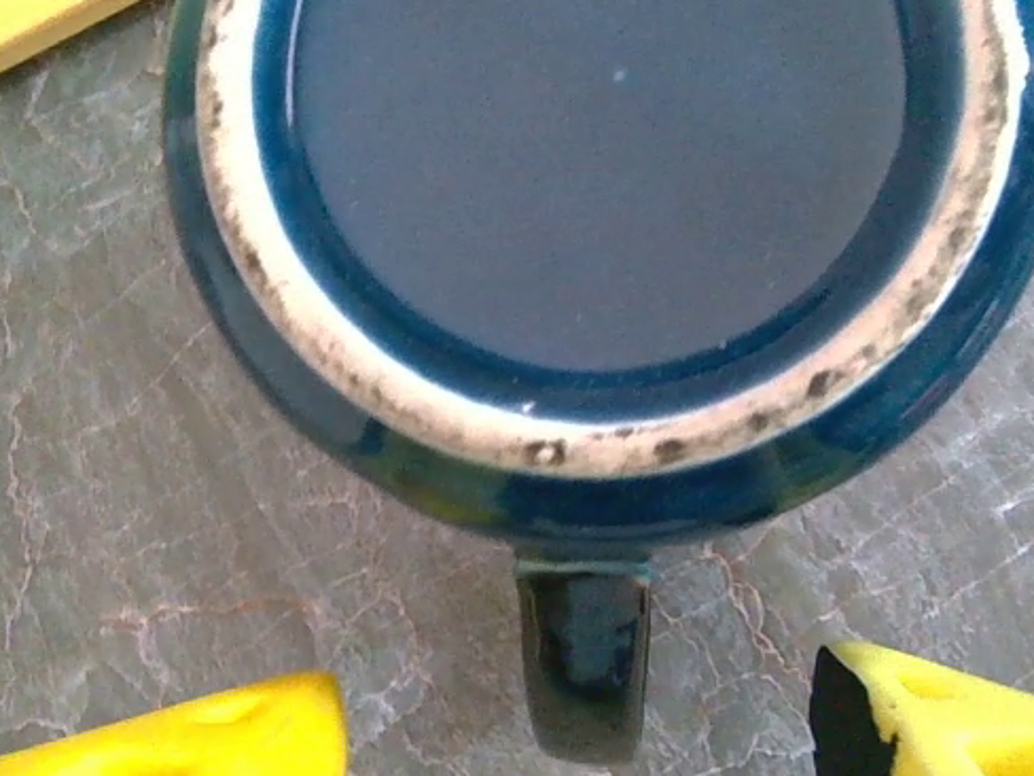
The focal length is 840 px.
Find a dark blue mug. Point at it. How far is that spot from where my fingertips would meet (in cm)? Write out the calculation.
Where the fingertips would meet: at (574, 688), depth ~ 9.4 cm
Dark blue mug: at (609, 198), depth ~ 7.1 cm
Forward = object depth - fingertip depth = 7.1 - 9.4 = -2.3 cm
Right of the fingertips ~ 0.3 cm
Down from the fingertips ~ -5.0 cm
Distance = sqrt(forward**2 + right**2 + down**2) = sqrt((-2.3)**2 + 0.3**2 + (-5.0)**2) = 5.5 cm
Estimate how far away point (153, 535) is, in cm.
16.0
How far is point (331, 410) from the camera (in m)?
0.072
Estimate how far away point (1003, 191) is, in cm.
6.6
